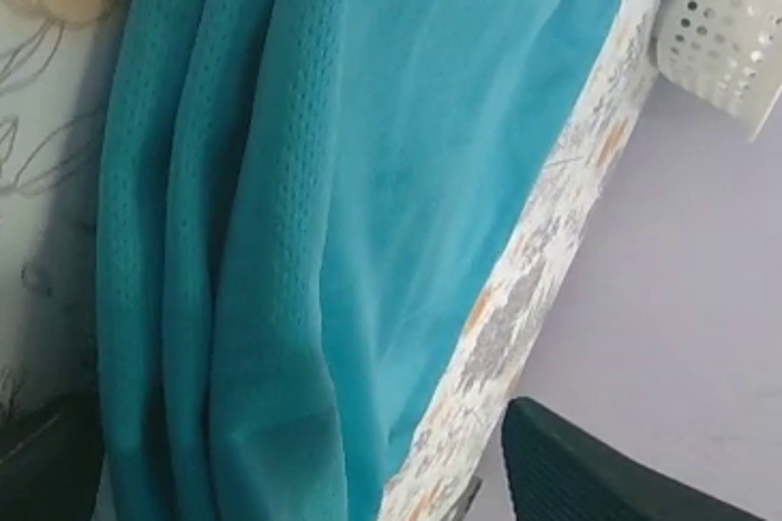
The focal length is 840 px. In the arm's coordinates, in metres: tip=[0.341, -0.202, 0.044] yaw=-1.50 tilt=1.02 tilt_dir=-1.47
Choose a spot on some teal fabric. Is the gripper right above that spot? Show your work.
Teal fabric: pixel (358, 52)
Spot straight below the gripper: (146, 336)
Gap right in the image ≈ 0.043 m
Gap up in the image ≈ 0.045 m
Image right, in the arm's axes = (cos(yaw), sin(yaw)) = (cos(-1.50), sin(-1.50)) = (0.071, -0.997)
Image up, in the arm's axes = (-sin(yaw), cos(yaw)) = (0.997, 0.071)
Move = gap right × image right + gap up × image up = 0.043 × (0.071, -0.997) + 0.045 × (0.997, 0.071) = (0.048, -0.040) m
Goal = tip + move = (0.341, -0.202) + (0.048, -0.040) = (0.389, -0.242) m
Length of the move = √(0.048² + (-0.040)²) = 0.062 m
Lined up (within 0.02 m)? 0.062 ≥ 0.02, so no
